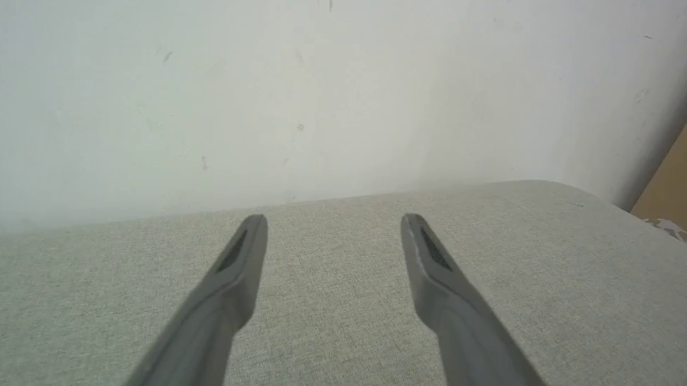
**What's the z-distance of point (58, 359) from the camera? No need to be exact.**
Around 19 centimetres.

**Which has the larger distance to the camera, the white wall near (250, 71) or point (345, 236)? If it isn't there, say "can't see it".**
The white wall near (250, 71).

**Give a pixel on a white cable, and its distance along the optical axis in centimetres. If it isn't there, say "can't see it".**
can't see it

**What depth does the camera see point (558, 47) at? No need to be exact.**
Around 56 centimetres.

